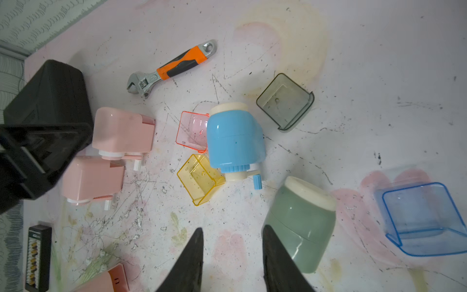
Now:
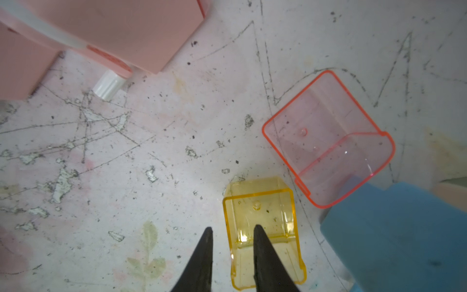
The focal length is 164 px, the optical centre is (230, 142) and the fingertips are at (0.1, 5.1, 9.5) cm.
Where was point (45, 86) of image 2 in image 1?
[124, 182]
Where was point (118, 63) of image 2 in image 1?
[135, 155]
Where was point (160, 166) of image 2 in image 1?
[165, 184]
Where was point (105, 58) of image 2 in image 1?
[131, 156]
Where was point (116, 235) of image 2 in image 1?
[163, 228]
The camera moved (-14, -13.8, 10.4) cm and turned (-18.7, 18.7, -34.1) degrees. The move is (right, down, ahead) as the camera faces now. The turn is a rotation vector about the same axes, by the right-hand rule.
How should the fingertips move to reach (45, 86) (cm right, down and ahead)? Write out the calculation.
Same point in image 1: (124, 182)
Lens distortion: small, but non-square pixels can throw off triangulation
Depth by eye ≈ 12.9 cm
Right of the camera ≈ -14.7 cm
Down from the camera ≈ -4.2 cm
Offset = (right, down, depth) - fingertips = (-14.7, -4.2, 12.9) - (0.1, 5.1, 9.5) = (-14.8, -9.3, 3.4) cm
If I closed now, would that point be between the fingertips? no
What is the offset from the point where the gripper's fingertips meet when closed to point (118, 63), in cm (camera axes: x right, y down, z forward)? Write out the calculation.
Same point in image 1: (135, 155)
Lens distortion: small, but non-square pixels can throw off triangulation
Depth by eye ≈ 10.2 cm
Right of the camera ≈ -7.0 cm
Down from the camera ≈ -4.6 cm
Offset = (right, down, depth) - fingertips = (-7.0, -4.6, 10.2) - (0.1, 5.1, 9.5) = (-7.1, -9.7, 0.7) cm
If I closed now, would that point be between the fingertips? no
